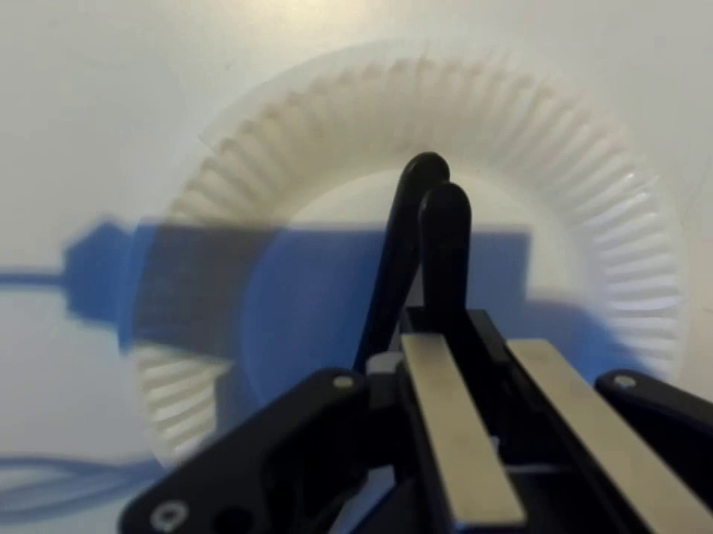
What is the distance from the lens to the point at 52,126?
191 millimetres

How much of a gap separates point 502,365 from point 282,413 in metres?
0.06

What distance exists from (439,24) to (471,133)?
4.0 cm

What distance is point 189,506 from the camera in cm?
8.0

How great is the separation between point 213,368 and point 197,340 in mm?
14

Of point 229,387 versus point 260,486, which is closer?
point 260,486

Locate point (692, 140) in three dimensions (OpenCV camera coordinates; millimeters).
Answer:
(129, -49, 212)

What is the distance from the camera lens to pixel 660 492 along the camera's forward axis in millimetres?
80

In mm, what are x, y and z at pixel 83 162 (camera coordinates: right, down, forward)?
(-98, -38, 195)

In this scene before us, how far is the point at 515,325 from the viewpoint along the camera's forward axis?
0.739 feet

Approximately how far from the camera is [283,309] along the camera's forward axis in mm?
217

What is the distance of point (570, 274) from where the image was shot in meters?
0.22

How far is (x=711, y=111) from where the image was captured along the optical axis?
209mm

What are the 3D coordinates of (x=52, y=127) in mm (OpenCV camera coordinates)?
(-107, -49, 191)

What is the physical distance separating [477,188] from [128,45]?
134 millimetres

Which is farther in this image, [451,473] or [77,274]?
[77,274]

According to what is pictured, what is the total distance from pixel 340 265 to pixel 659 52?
141 millimetres

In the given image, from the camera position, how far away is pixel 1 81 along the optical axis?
186 mm

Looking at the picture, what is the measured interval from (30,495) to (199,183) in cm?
16.0

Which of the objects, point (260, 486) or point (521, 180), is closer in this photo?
point (260, 486)

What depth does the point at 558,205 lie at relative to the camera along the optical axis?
212mm
